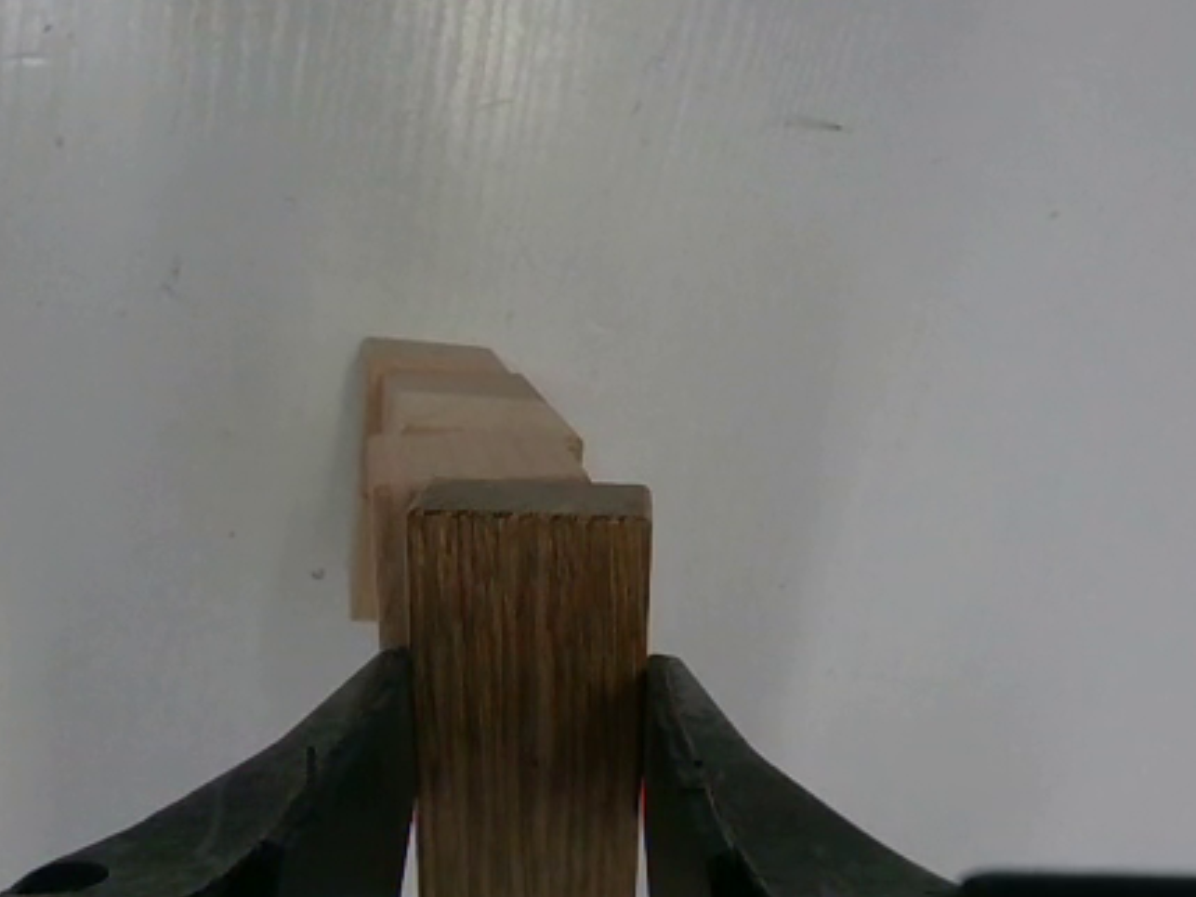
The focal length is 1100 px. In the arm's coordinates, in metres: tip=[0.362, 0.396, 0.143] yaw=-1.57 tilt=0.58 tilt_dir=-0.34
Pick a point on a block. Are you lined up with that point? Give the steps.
Block: pixel (531, 572)
Spot straight below the gripper: (530, 673)
Gap right in the picture ~ -0.002 m
Gap up in the picture ~ 0.020 m
Picture right, in the arm's axes = (cos(yaw), sin(yaw)) = (cos(-1.57), sin(-1.57)) = (0.001, -1.000)
Picture up, in the arm's axes = (-sin(yaw), cos(yaw)) = (1.000, 0.001)
Move = gap right * picture right + gap up * picture up = -0.002 * (0.001, -1.000) + 0.020 * (1.000, 0.001) = (0.020, 0.002) m
Target = tip + move = (0.362, 0.396) + (0.020, 0.002) = (0.382, 0.398) m
Distance to move = sqrt(0.020**2 + 0.002**2) = 0.02010 m
Lined up (within 0.02 m)? 0.02010 >= 0.02, so no
